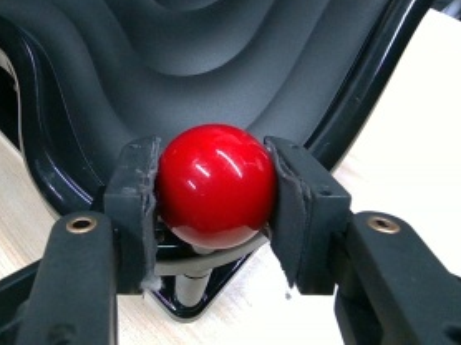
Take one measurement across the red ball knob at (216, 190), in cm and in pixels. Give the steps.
Physical span ~ 2.9 cm
Opposite edges: (216, 125), (216, 247)
Span in pixels = 247 - 125 = 122 px
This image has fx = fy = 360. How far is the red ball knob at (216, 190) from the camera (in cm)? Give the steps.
Distance from the camera = focal length * physical span / span in pixels = 360 * 2.9 / 122 = 8.6 cm
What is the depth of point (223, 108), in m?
0.15
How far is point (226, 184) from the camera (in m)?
0.08
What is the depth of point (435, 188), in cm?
25.4
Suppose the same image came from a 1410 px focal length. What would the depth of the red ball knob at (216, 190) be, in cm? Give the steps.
Distance from the camera = focal length * physical span / span in pixels = 1410 * 2.9 / 122 = 33.5 cm
